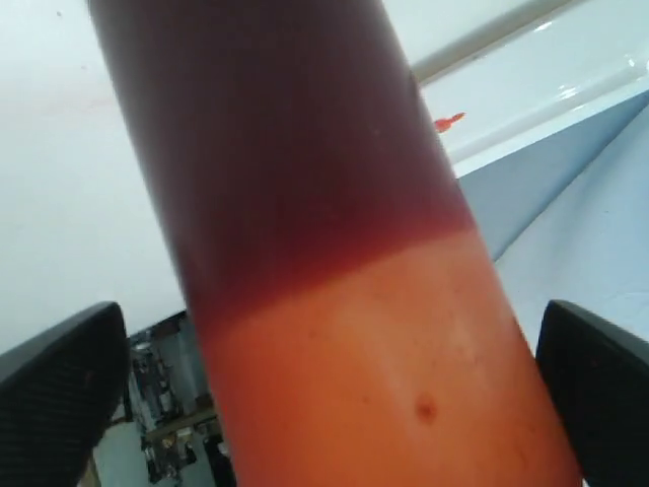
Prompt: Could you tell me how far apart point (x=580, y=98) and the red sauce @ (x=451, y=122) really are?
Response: Close to 4.9 inches.

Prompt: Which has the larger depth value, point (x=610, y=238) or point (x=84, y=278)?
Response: Point (x=610, y=238), I'd say.

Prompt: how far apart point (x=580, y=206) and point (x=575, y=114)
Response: The distance is about 22.4 inches.

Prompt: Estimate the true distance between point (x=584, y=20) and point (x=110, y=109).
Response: Around 9.5 inches.

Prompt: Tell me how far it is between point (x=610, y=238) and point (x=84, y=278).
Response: Just about 35.8 inches.

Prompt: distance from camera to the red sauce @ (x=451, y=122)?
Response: Close to 13.7 inches.

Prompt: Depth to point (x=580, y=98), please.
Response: Its depth is about 15.6 inches.

